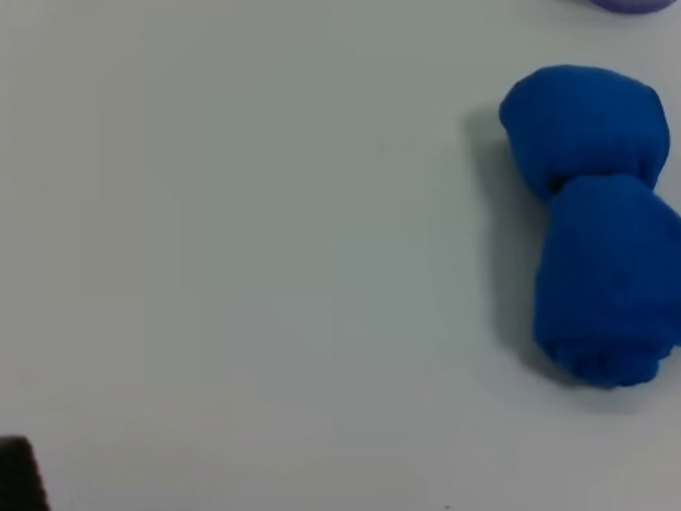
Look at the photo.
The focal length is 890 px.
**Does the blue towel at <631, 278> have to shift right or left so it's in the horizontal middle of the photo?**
left

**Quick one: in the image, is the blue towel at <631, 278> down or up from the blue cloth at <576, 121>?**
down

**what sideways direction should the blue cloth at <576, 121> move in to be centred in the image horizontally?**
left

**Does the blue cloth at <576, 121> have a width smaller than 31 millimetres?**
no

